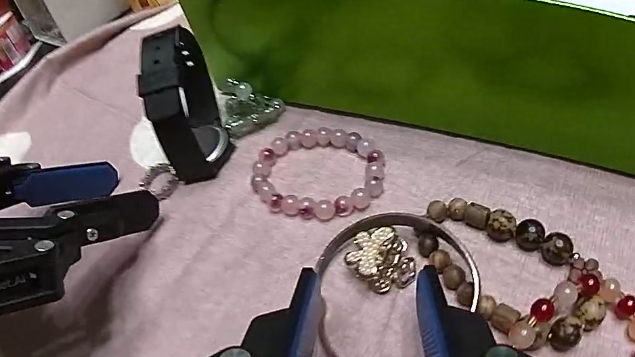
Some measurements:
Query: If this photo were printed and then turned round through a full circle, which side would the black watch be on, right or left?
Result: left
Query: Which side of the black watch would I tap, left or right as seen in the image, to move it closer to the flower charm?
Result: left
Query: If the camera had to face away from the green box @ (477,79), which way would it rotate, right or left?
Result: left
